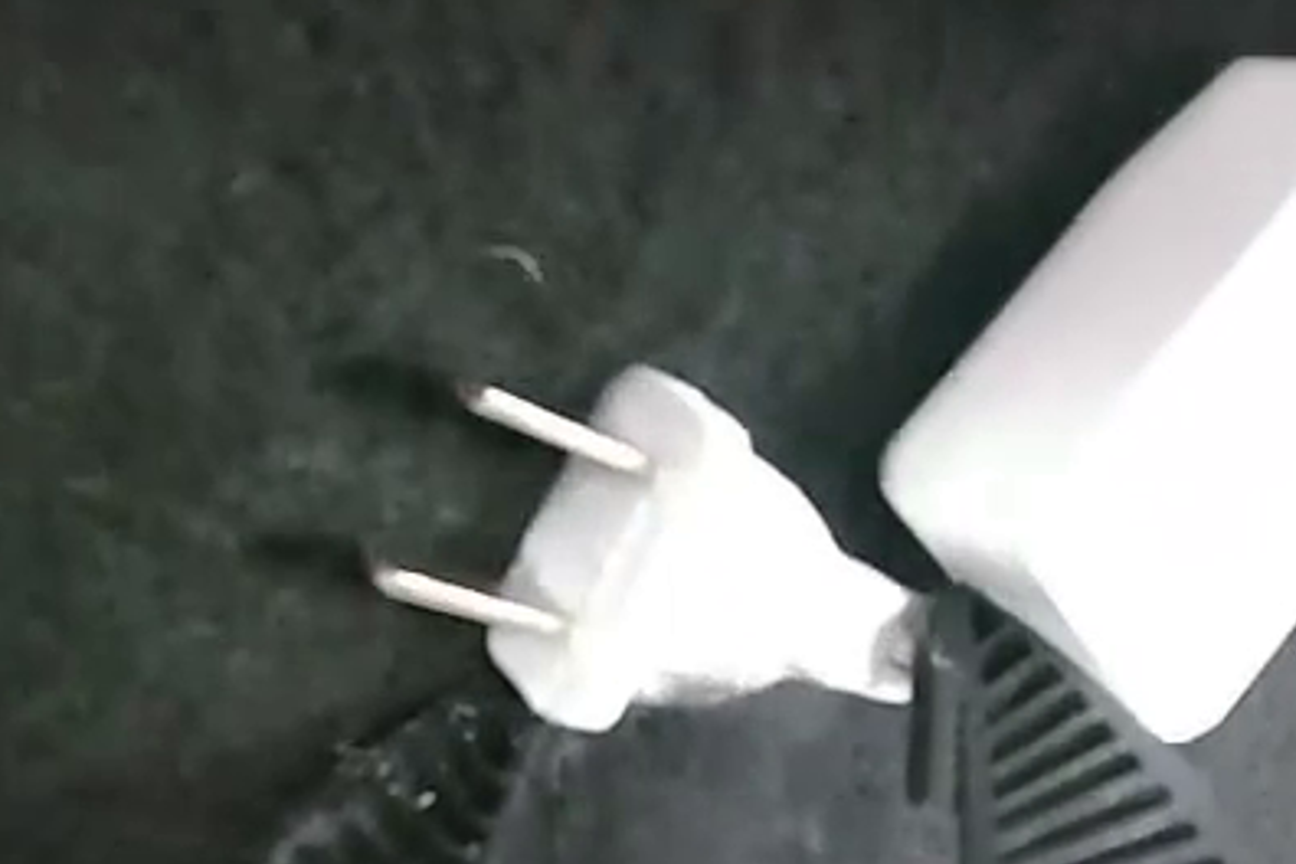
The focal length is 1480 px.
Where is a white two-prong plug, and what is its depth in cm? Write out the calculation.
Position in the image: (649, 574)
Edge pixels: (548, 719), (757, 459)
Size in the image = √((757 - 548)² + (719 - 459)²) = 334 px
Real size ≈ 2.4 cm
Distance from the camera = focal length · real size / size in the image = 1480 · 2.4 / 334 = 10.6 cm
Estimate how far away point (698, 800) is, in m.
0.130
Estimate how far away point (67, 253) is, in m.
0.085
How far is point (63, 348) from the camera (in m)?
0.087
